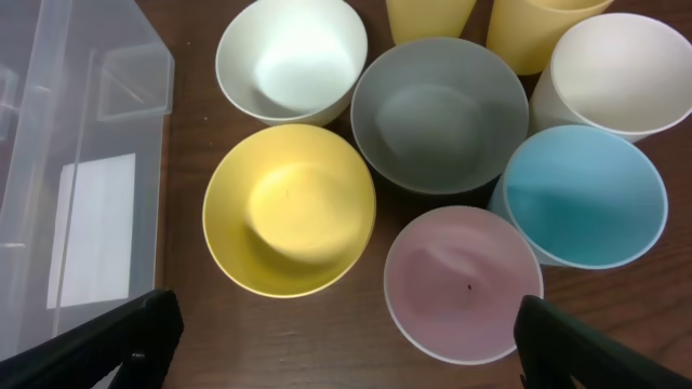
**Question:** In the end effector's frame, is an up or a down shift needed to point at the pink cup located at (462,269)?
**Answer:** down

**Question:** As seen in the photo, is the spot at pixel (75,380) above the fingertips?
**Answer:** no

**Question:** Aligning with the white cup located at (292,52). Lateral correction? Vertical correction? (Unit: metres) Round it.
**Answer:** left: 0.05; up: 0.06

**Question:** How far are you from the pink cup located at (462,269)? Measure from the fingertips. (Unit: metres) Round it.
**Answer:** 0.18

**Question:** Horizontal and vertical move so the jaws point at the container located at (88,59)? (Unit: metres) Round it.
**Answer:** left: 0.23; up: 0.05

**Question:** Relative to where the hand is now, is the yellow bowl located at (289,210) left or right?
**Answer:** left

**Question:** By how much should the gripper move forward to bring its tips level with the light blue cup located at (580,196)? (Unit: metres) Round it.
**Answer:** 0.14

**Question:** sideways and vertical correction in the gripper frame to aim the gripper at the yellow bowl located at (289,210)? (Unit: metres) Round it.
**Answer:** left: 0.04; down: 0.06

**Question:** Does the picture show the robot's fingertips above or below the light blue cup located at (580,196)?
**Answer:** below

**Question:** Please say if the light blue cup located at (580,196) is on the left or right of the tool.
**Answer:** right

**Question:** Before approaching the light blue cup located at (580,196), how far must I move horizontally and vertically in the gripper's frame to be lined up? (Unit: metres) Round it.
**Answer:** right: 0.16; down: 0.03

